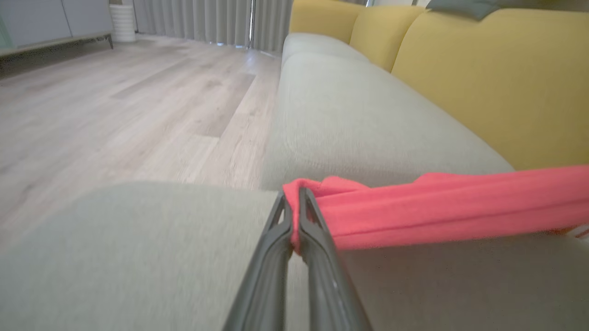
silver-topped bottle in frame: no
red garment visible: yes
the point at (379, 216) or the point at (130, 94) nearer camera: the point at (379, 216)
